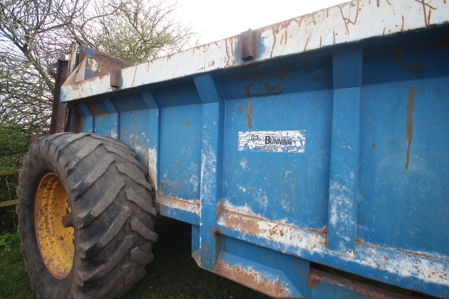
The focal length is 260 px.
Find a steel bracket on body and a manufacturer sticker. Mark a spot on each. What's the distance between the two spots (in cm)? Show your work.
Steel bracket on body: at (345, 151), depth ≈ 115.1 cm
Manufacturer sticker: at (272, 140), depth ≈ 137.9 cm
Offset across the image ≈ 28.7 cm
Depth offset = 137.9 - 115.1 = 22.8 cm
Distance = √(offset across the image² + depth offset²) = √(28.7² + 22.8²) = 36.7 cm
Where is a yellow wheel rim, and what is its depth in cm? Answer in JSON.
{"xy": [54, 226], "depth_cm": 208.3}
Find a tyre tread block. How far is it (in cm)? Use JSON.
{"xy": [106, 236], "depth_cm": 134.9}
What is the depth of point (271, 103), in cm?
138.8
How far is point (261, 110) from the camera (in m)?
1.421
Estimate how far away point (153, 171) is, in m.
1.838
